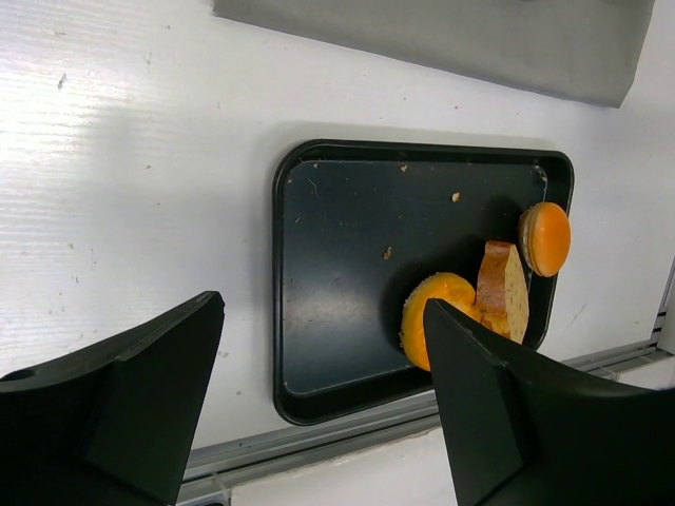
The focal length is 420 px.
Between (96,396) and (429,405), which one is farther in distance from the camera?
(429,405)

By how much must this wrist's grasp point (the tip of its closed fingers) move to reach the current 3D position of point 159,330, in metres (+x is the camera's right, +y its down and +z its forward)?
(-0.038, 0.002, -0.046)

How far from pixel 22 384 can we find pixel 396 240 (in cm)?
33.3

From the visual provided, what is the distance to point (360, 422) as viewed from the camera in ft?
1.42

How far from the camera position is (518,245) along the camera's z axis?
46.0cm

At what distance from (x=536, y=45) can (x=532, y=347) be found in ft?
1.08

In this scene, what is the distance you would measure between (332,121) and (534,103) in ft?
0.76

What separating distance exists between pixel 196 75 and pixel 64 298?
169mm

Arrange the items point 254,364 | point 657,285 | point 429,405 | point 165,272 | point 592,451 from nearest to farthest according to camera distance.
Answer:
1. point 592,451
2. point 165,272
3. point 254,364
4. point 429,405
5. point 657,285

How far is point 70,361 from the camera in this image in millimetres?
83

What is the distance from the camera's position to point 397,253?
38.3cm

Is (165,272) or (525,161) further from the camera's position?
(525,161)

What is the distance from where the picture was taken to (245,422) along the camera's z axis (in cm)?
35.4

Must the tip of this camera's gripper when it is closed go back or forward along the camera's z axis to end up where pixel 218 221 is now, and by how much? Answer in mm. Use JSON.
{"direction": "forward", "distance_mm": 151}

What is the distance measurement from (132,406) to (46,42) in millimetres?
242

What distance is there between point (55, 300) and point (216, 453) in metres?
0.19

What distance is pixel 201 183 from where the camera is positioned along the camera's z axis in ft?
0.94

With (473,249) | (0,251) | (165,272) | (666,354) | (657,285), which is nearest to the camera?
(0,251)

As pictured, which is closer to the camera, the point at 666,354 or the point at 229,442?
the point at 229,442

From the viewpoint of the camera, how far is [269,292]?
0.33 metres

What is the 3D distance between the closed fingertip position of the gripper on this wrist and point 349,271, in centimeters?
21.5

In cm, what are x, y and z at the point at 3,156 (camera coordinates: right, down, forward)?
(-19.0, -5.7, 23.3)

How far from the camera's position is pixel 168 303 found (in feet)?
0.98

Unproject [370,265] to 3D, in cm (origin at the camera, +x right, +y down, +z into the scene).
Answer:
(3.0, 0.7, 37.3)

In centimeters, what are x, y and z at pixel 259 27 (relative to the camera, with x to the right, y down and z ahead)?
(-5.3, -15.6, 28.0)

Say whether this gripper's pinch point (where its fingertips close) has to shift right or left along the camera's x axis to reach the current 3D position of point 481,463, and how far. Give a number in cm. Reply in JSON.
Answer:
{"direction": "right", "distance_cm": 3.8}

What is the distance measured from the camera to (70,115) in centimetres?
24.3
